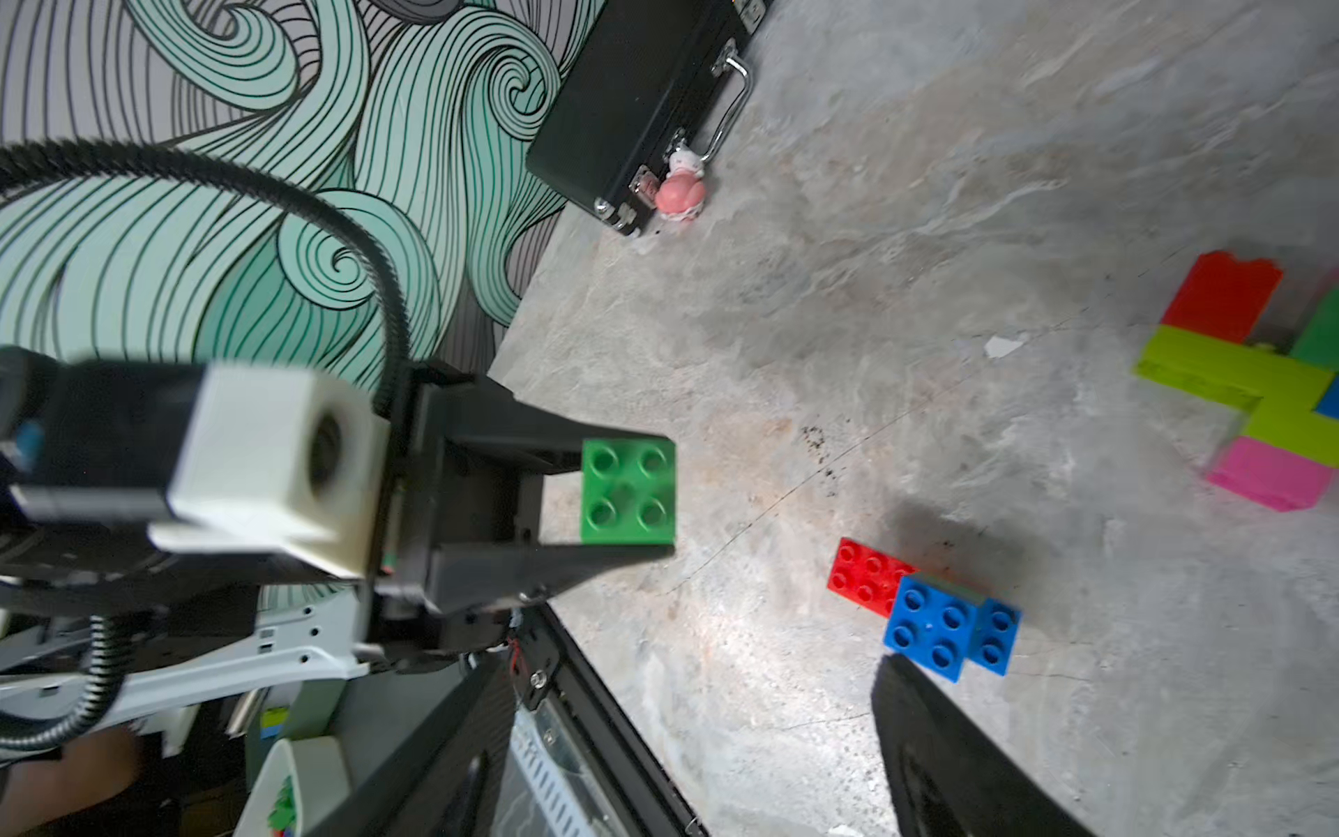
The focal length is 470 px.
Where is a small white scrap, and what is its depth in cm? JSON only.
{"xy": [997, 347], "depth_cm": 32.3}
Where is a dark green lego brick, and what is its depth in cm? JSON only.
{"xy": [625, 466], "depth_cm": 16.1}
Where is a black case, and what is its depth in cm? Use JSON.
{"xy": [639, 88], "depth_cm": 50.6}
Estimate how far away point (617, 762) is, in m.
0.410
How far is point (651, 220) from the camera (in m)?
0.540
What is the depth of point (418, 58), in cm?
52.8
